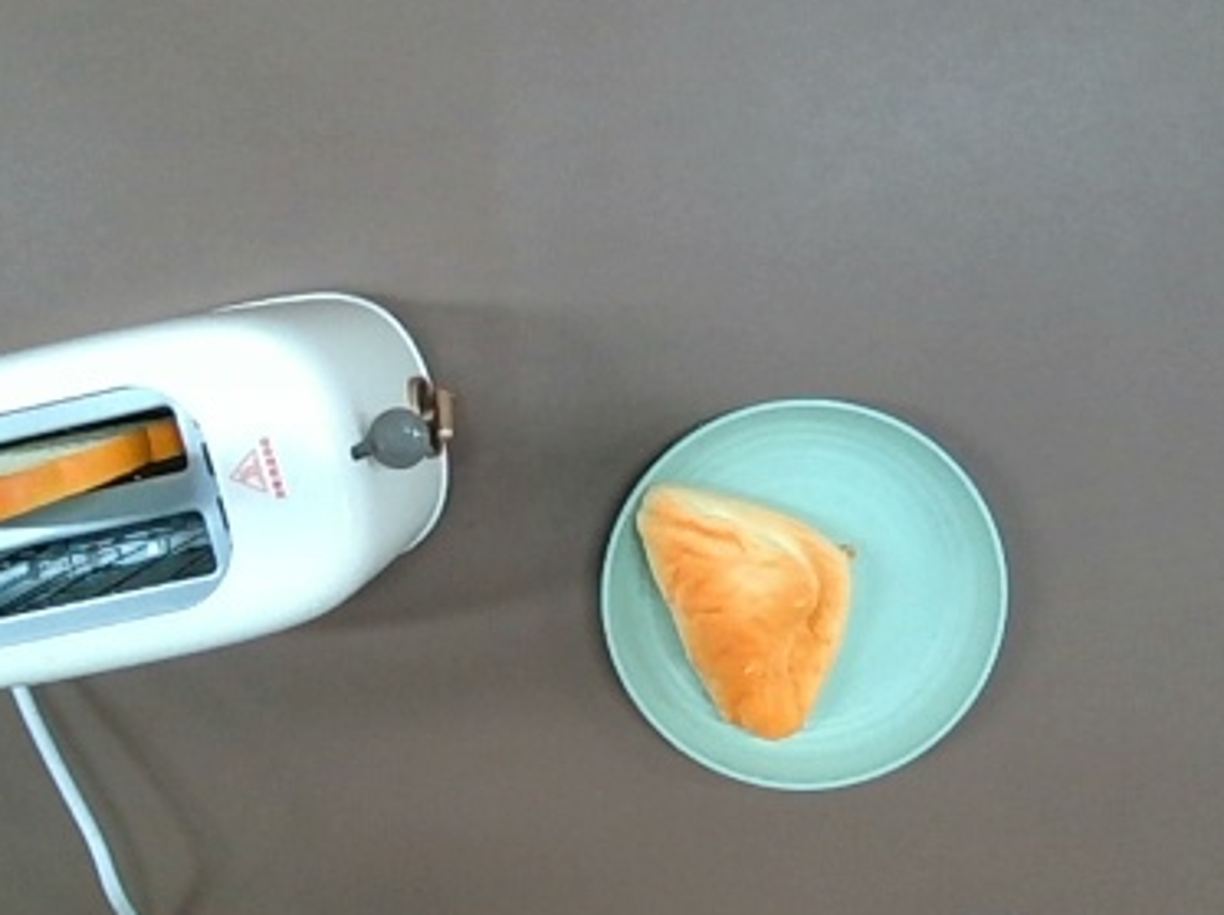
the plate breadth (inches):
8
